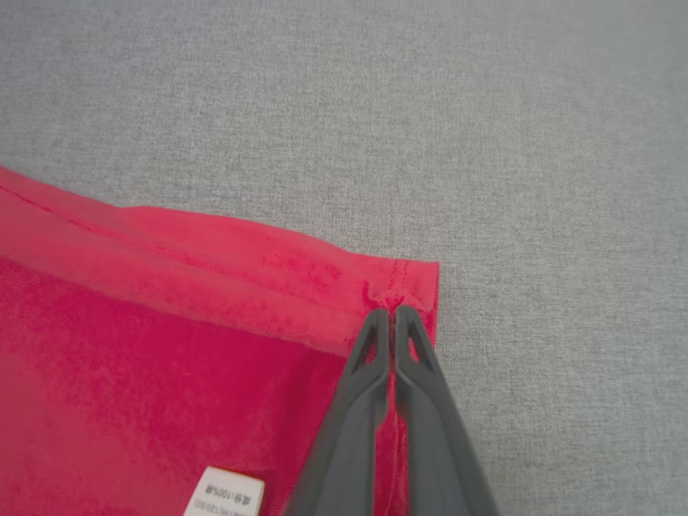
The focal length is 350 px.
What's the length of the vector from point [54, 236] to point [182, 34]? (in inches) Digits only.

4.7

For this photo, is point [405, 275] or point [182, 34] closer to the camera?

point [405, 275]

Is it more than 9 inches from the camera to point [54, 236]?

no

Looking at this photo, what's the depth of point [509, 335]? (in inches) Digits only.

5.6

Looking at this photo, what's the depth of point [683, 352]? (in inches) Digits only.

5.5

Say the depth of point [75, 268]. (in inches) Digits only.

5.4

